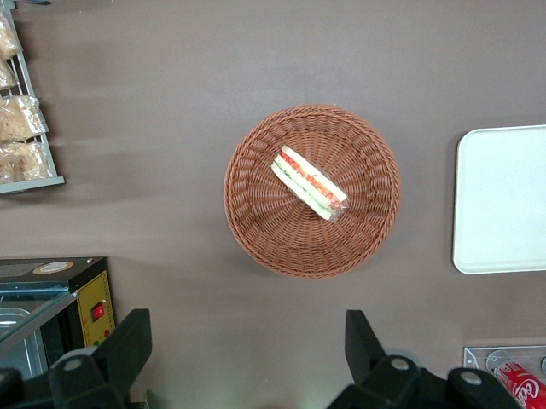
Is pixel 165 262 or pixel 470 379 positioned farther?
pixel 165 262

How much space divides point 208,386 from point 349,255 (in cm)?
41.2

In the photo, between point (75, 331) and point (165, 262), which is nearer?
point (75, 331)

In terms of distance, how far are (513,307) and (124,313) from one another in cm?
76.7

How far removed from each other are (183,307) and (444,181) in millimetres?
550

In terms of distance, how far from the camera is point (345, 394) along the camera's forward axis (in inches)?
3.32

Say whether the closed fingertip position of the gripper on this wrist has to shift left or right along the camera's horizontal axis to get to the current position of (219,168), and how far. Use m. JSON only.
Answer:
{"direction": "left", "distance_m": 0.089}

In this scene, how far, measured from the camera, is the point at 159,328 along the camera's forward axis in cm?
66.9

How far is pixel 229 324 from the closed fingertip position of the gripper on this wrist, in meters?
0.537

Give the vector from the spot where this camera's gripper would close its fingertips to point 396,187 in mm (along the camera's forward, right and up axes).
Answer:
(378, 210, 87)

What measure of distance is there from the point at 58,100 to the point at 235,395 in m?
0.672

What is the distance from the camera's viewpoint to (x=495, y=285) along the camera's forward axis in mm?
628

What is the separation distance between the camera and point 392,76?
0.561 metres

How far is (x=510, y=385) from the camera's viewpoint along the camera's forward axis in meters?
0.598

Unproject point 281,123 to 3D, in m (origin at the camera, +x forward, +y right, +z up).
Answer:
(0.539, 0.011, 0.139)

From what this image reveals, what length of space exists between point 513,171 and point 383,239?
10.54 inches

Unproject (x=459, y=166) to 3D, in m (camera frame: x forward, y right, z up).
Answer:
(0.583, 0.326, 0.075)

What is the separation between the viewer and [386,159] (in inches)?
20.94

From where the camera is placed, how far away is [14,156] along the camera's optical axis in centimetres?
56.2

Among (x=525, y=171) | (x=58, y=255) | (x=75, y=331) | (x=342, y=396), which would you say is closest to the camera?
(x=342, y=396)

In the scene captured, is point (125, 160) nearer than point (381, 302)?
Yes

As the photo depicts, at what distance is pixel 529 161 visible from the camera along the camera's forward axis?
1.901ft

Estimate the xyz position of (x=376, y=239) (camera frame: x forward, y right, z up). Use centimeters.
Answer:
(56.6, 17.3, -5.3)

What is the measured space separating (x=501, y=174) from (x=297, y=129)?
0.373 meters

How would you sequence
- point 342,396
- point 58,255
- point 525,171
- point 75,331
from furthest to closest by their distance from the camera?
point 58,255 > point 525,171 > point 75,331 > point 342,396

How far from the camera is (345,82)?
56.6 centimetres

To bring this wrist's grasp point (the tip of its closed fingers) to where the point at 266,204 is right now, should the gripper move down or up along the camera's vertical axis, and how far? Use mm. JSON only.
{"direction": "up", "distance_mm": 61}
